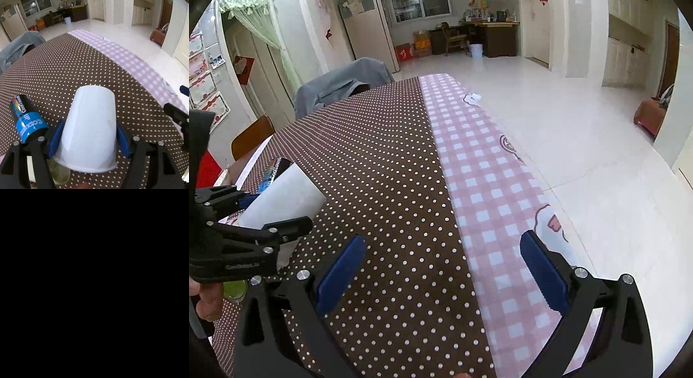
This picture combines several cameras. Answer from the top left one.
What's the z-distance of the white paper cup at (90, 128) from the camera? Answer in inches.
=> 3 in
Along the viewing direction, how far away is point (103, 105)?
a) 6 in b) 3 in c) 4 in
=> c
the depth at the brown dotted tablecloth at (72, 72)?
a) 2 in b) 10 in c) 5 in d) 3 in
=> b
